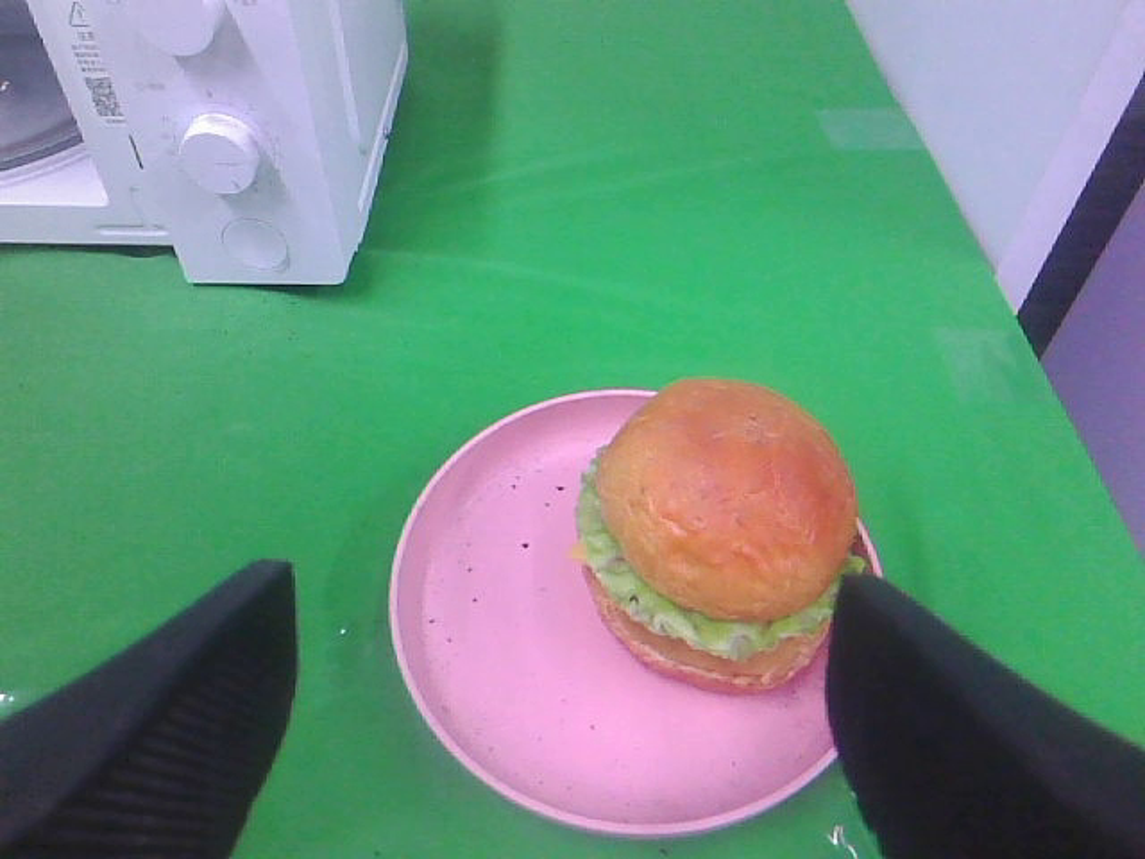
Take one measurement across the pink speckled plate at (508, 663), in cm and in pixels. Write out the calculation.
Actual size ≈ 19.1 cm
Edges: (461, 448), (727, 826)
Apparent size = √((727 - 461)² + (826 - 448)²) = 462 px
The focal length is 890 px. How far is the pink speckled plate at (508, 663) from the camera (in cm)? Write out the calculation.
Distance = focal length × actual size / apparent size = 890 × 19.1 / 462 = 36.8 cm
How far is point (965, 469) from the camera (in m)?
0.454
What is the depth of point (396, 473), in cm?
45.0
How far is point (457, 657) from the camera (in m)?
0.377
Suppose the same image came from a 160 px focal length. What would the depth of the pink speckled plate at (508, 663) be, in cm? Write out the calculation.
Distance = focal length × actual size / apparent size = 160 × 19.1 / 462 = 6.6 cm
